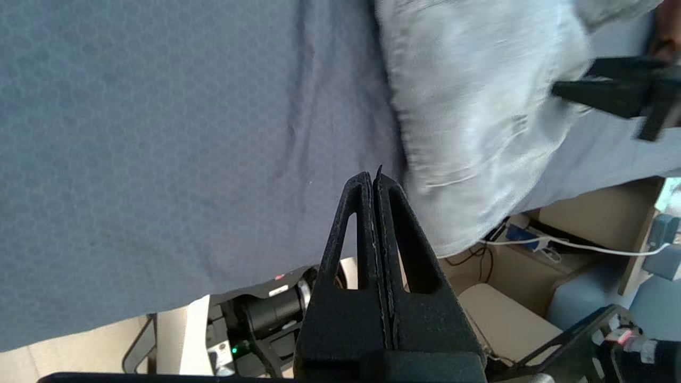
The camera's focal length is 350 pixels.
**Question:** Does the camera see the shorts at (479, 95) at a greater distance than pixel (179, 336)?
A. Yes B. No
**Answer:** B

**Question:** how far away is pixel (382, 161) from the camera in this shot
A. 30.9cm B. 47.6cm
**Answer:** A

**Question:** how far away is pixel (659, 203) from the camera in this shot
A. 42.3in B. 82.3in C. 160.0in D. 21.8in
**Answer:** A

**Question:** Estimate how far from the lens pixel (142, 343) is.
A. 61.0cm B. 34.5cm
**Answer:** A

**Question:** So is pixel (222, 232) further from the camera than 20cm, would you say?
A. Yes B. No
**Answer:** A

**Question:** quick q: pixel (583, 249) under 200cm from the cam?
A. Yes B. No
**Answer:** A

